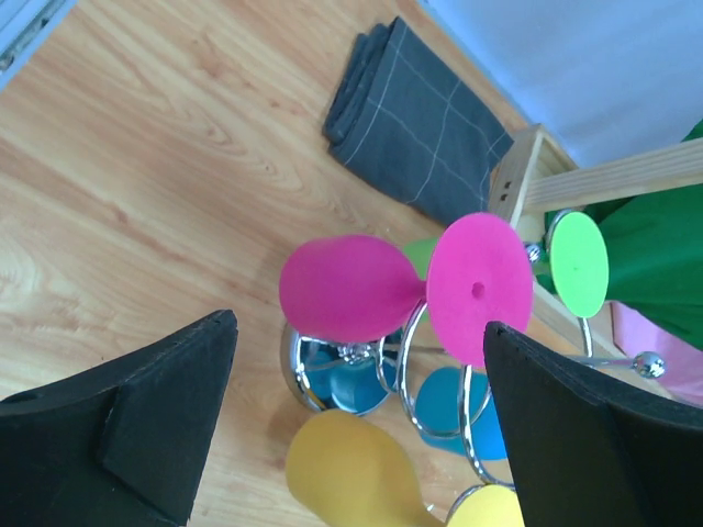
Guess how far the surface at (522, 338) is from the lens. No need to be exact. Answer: Approximately 5 in.
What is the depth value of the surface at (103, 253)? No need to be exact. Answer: Approximately 14 in.
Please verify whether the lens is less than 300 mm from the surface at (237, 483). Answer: No.
